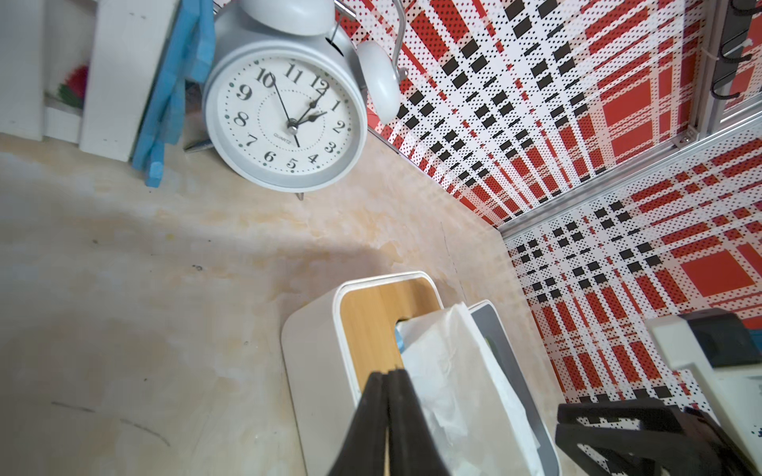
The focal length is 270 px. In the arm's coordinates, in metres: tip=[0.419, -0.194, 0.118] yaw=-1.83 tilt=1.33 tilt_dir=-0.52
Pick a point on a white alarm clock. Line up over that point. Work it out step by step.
White alarm clock: at (292, 80)
Going straight down, the gripper lands at: (248, 428)
Gap right in the picture ≈ -0.071 m (measured in the arm's xy plane; from this camera angle, the point appears right of the landing spot)
Gap up in the picture ≈ 0.150 m
Picture right, in the arm's axes = (cos(yaw), sin(yaw)) = (cos(-1.83), sin(-1.83)) = (-0.256, -0.967)
Picture up, in the arm's axes = (-sin(yaw), cos(yaw)) = (0.967, -0.256)
Move = gap right × picture right + gap up × picture up = -0.071 × (-0.256, -0.967) + 0.150 × (0.967, -0.256) = (0.163, 0.030) m
New position = tip + move = (0.419, -0.194) + (0.163, 0.030) = (0.582, -0.164) m
Length of the move = √(0.163² + 0.030²) = 0.166 m
Lined up before the move (within 0.02 m)? 0.166 ≥ 0.02, so no
